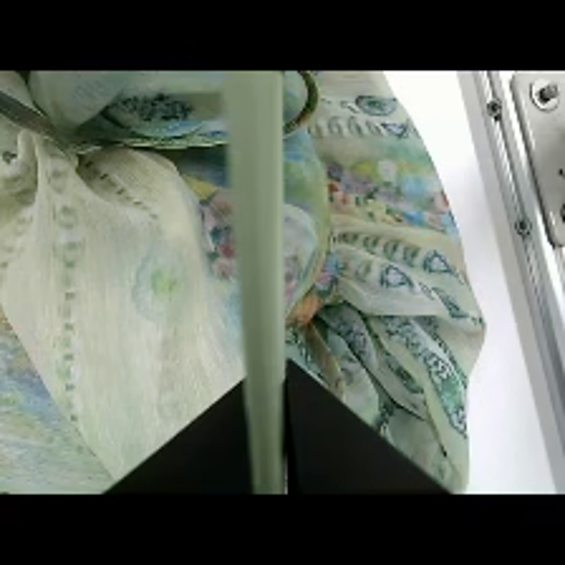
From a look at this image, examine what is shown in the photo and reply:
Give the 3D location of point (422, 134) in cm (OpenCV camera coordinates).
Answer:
(8.6, -8.6, 33.0)

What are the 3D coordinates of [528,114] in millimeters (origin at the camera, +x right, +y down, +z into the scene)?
(150, -101, 344)

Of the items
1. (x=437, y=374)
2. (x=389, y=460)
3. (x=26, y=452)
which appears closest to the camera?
(x=389, y=460)

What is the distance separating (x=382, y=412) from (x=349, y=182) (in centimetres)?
11.1

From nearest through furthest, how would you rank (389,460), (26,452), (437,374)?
(389,460), (26,452), (437,374)

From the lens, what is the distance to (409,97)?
1.091 feet

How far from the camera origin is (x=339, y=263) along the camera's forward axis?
0.268m

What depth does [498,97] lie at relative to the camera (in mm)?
347

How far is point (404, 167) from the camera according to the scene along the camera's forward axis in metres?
0.310

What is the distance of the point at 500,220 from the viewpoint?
33.5 centimetres

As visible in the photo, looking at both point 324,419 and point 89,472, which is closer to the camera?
point 324,419

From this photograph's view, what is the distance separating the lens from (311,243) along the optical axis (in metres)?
0.240

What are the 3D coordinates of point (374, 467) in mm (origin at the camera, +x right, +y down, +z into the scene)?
(12, 19, 67)

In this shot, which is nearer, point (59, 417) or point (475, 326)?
point (59, 417)

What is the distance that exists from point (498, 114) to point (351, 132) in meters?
0.102

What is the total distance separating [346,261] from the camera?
27.0 centimetres

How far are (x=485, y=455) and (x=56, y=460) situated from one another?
214 mm

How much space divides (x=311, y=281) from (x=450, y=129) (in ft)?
0.494

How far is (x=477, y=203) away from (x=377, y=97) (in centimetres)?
8.1

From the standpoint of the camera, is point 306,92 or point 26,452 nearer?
point 26,452

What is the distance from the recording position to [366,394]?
0.260 m

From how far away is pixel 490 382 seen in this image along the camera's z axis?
316mm
